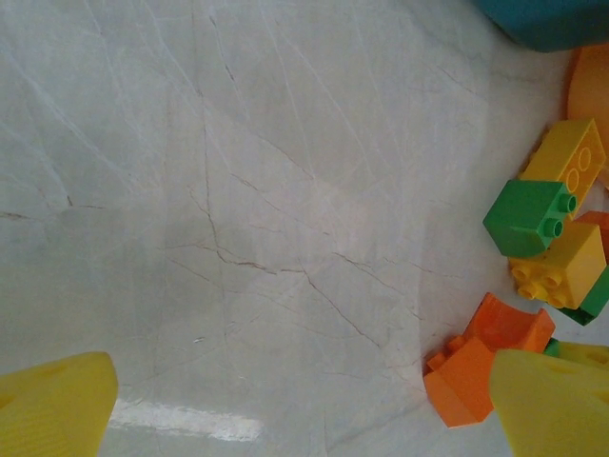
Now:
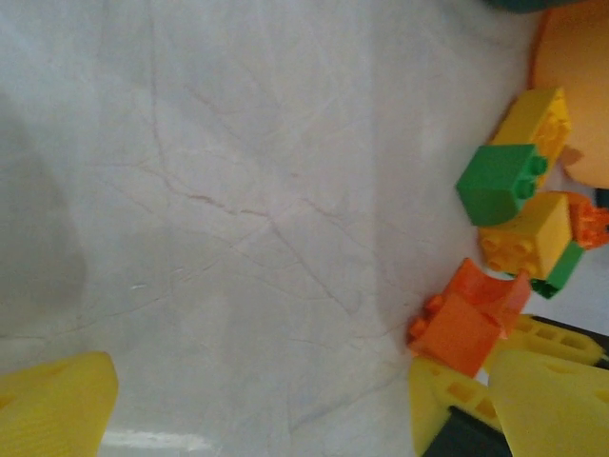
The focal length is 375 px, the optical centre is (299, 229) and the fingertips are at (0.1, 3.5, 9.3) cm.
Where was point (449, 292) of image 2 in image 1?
[469, 331]
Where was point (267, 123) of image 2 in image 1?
[302, 193]
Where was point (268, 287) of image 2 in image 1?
[306, 330]
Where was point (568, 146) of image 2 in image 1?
[605, 170]
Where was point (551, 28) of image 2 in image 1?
[585, 57]
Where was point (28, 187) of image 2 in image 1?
[116, 273]
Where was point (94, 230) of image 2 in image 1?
[165, 300]
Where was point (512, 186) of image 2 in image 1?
[539, 224]
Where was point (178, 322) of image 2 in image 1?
[230, 365]
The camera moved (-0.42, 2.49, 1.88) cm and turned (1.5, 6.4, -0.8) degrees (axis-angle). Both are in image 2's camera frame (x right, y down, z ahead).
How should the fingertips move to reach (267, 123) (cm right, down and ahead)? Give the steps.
Match in image 1: (302, 193)
Lens distortion: small
Without the rotation = (302, 193) rotated by (-1.5, -6.4, 0.8) degrees = (260, 202)
Shift in y = 202 - 123 = 79 px
Pixels from centre = 202 - 229 = -27 px
Depth = (focal length × move down - pixels from centre × move ahead) / shift = (375 × 2.49 - (-27) × 1.88) / 79 = (933.75 - (-50.76)) / 79 = 984.51 / 79 = 12.5 cm
Right of the camera = (x - centre x) × depth / focal length = (267 - 299) × 12.5 / 375 = -1.1 cm
Down from the camera = (y - centre y) × depth / focal length = (123 - 229) × 12.5 / 375 = -3.5 cm
From the fingertips = (right, down, depth) - fingertips = (-1.1, -3.5, 12.5) - (0.1, 3.5, 9.3) = (-1.2, -7.0, 3.2) cm
Would closing now pinch that exact spot? no
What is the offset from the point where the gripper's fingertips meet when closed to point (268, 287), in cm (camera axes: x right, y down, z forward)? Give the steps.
Match in image 1: (306, 330)
Lens distortion: small
Without the rotation = (306, 330) rotated by (-1.5, -6.4, 0.8) degrees = (262, 341)
Shift in y = 341 - 287 = 54 px
Pixels from centre = 341 - 229 = 112 px
Depth = (focal length × move down - pixels from centre × move ahead) / shift = (375 × 2.49 - 112 × 1.88) / 54 = (933.75 - 210.56) / 54 = 723.19 / 54 = 13.4 cm
Right of the camera = (x - centre x) × depth / focal length = (268 - 299) × 13.4 / 375 = -1.1 cm
Down from the camera = (y - centre y) × depth / focal length = (287 - 229) × 13.4 / 375 = 2.1 cm
From the fingertips = (right, down, depth) - fingertips = (-1.1, 2.1, 13.4) - (0.1, 3.5, 9.3) = (-1.2, -1.4, 4.1) cm
Would closing now pinch that exact spot? no
